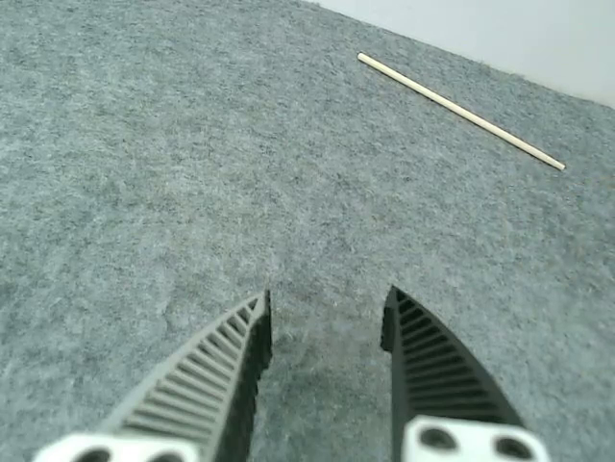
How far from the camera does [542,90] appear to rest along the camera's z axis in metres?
0.44

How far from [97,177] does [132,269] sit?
5.7 cm

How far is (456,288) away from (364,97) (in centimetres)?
16.8

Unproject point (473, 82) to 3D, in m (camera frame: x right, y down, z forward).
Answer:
(0.156, -0.139, 0.407)

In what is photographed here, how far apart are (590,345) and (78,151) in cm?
31.1

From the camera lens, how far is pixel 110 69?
274 mm

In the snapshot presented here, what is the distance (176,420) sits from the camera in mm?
81

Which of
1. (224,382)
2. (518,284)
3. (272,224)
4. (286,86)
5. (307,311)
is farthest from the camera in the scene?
(286,86)

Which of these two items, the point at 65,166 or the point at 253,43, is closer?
the point at 65,166

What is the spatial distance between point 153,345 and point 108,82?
0.561 feet

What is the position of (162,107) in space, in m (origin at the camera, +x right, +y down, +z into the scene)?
(-0.088, -0.077, 0.269)

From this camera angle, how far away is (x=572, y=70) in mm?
434

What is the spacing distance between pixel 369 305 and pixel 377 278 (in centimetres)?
1.9

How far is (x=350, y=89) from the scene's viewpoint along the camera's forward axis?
1.119 ft

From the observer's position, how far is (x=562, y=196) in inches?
13.39

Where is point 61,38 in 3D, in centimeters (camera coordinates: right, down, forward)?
(-15.6, -12.3, 27.7)

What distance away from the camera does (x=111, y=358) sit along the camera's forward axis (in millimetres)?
178

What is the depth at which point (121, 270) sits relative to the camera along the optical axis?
19.9 cm

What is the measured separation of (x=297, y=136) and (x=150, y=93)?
96 millimetres

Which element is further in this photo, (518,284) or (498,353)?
(518,284)

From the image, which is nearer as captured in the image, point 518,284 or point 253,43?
point 518,284

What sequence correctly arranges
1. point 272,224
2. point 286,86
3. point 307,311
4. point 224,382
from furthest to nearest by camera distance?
point 286,86 → point 272,224 → point 307,311 → point 224,382

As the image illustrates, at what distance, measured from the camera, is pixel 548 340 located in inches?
9.88
